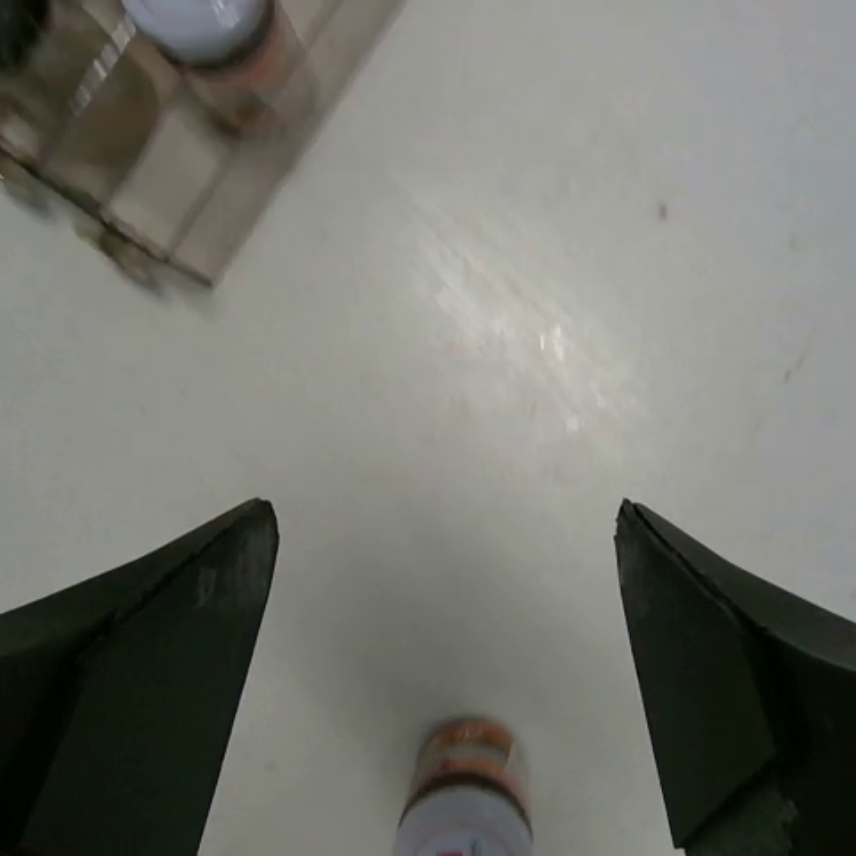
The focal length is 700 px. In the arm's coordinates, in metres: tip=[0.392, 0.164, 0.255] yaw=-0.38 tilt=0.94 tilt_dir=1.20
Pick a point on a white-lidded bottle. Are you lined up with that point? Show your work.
White-lidded bottle: pixel (468, 806)
Spot straight below the gripper: (473, 492)
Error right in the picture ≈ 0.001 m
Error up in the picture ≈ -0.131 m
Picture right, in the arm's axes = (cos(yaw), sin(yaw)) = (cos(-0.38), sin(-0.38)) = (0.929, -0.371)
Picture up, in the arm's axes = (-sin(yaw), cos(yaw)) = (0.371, 0.929)
Move = error right · picture right + error up · picture up = 0.001 · (0.929, -0.371) + (-0.131) · (0.371, 0.929) = (-0.048, -0.122) m
New position = tip + move = (0.392, 0.164) + (-0.048, -0.122) = (0.344, 0.042) m
Length of the move = √((-0.048)² + (-0.122)²) = 0.131 m
Lined up (within 0.02 m)? 0.131 ≥ 0.02, so no
